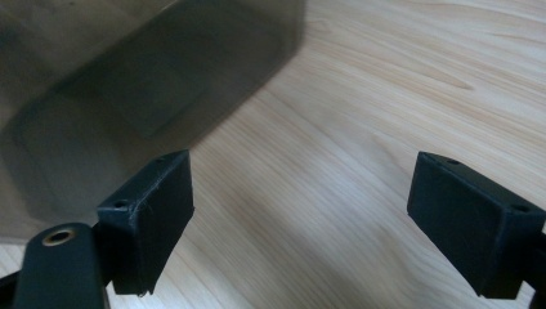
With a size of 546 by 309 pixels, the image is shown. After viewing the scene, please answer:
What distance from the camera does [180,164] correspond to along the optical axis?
0.084 m

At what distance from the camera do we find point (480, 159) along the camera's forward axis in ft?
0.435

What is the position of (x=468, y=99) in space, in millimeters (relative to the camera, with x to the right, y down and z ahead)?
(105, -29, 149)

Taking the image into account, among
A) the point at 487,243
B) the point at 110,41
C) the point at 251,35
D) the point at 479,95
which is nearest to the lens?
the point at 487,243

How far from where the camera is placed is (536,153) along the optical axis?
0.427 ft

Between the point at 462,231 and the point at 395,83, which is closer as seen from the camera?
the point at 462,231

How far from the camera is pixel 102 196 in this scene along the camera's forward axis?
15.1 cm

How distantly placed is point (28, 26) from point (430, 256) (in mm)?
347

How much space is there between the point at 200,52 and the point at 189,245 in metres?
0.133

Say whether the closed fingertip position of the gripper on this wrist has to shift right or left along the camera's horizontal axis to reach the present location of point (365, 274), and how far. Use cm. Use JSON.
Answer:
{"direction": "right", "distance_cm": 3.0}

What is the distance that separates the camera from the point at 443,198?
80 millimetres

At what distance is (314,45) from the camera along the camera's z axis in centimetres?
18.4

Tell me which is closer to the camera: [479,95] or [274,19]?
[479,95]

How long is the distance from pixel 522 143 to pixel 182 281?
17.2 centimetres

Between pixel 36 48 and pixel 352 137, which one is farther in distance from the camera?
pixel 36 48

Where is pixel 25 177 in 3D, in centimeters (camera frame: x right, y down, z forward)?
(-14.7, 1.4, 16.6)

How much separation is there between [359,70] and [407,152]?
60 mm

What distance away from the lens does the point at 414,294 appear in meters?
0.110

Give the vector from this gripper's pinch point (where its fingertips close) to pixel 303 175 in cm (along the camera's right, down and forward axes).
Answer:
(0.7, 0.4, 2.9)

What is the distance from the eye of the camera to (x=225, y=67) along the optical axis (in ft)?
0.610

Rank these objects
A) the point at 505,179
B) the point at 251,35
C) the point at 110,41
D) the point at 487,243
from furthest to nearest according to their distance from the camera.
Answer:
the point at 110,41 → the point at 251,35 → the point at 505,179 → the point at 487,243

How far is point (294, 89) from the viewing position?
0.553ft

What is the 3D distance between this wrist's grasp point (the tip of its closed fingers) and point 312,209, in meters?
0.030

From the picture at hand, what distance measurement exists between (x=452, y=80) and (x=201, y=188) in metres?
0.151

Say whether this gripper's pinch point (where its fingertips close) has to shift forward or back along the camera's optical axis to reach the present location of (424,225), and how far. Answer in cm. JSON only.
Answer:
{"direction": "back", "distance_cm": 2.3}

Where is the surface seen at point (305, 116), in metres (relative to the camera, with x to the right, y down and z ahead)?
(0.019, -0.021, 0.158)

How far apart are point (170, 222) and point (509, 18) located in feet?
0.737
